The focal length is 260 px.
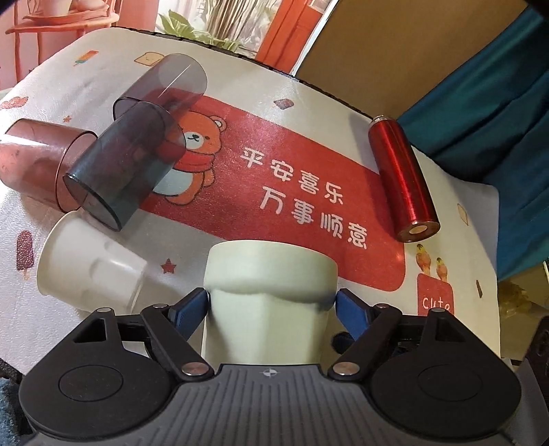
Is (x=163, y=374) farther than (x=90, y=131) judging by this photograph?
No

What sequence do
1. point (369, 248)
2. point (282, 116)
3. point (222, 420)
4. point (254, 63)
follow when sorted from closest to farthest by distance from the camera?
point (222, 420), point (369, 248), point (282, 116), point (254, 63)

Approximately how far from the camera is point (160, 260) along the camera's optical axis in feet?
0.632

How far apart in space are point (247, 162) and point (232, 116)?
2.97 inches

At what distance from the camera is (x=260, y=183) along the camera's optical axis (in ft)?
0.864

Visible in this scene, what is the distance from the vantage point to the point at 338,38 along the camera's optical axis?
1.466 ft

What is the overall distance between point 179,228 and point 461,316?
0.415 meters

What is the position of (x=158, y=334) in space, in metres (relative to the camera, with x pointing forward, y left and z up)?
(0.075, 0.038, -0.034)

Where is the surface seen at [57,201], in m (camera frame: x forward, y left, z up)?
(0.138, 0.157, 0.023)

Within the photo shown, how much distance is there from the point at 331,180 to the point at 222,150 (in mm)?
136

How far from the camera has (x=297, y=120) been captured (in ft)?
1.099

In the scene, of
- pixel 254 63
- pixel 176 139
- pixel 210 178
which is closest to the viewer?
pixel 176 139

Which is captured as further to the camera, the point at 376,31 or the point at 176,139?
the point at 376,31

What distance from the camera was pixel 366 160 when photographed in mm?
359

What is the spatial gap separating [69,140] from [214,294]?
0.154 meters

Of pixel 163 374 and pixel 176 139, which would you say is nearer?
pixel 163 374

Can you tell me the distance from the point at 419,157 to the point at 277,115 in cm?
31.6

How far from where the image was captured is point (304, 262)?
0.404 feet

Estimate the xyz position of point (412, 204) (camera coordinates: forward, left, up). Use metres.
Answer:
(0.280, -0.172, 0.035)

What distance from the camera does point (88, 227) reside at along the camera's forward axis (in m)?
0.134

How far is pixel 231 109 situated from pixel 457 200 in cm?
49.0

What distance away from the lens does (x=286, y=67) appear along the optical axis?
0.564m

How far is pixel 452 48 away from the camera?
28.1 cm
